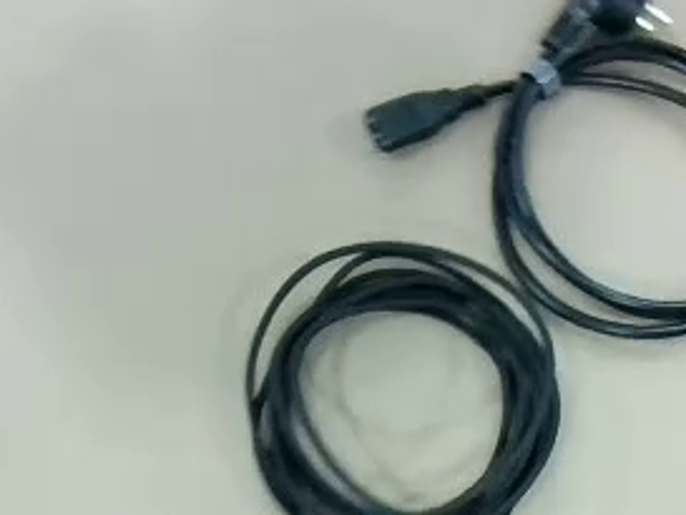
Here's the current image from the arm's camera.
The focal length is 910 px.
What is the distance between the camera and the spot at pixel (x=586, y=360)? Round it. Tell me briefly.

41 cm from the camera.

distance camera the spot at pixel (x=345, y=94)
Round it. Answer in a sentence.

The spot at pixel (x=345, y=94) sits about 46 cm away.

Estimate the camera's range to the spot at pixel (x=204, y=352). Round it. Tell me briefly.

41 cm from the camera.

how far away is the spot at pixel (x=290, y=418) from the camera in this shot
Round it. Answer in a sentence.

That's 39 cm.

